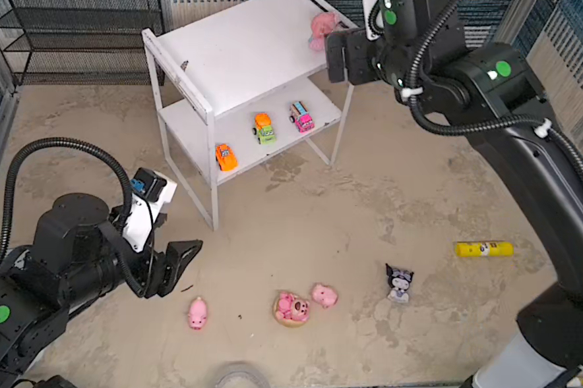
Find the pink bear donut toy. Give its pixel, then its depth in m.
(291, 310), 0.837 m
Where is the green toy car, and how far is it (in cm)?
(262, 128), 88.4 cm
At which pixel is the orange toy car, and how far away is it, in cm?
(227, 159), 84.5 cm
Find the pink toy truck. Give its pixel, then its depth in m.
(302, 120), 0.899 m
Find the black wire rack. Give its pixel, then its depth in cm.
(60, 8), 112.0 cm
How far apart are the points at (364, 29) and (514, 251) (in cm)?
59.8
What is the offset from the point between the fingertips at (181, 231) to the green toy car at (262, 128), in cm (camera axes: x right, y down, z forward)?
12.4, -13.9, 19.6
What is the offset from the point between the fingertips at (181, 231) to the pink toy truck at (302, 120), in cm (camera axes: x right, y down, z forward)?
19.6, -15.3, 21.0
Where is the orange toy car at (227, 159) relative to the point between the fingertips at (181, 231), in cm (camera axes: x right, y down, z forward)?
6.1, -8.7, 15.7
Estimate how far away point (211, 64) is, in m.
0.781
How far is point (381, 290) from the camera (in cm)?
89.2
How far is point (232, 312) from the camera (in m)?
0.864
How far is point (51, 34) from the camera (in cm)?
116.5
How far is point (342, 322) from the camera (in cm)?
85.7
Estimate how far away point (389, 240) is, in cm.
95.5
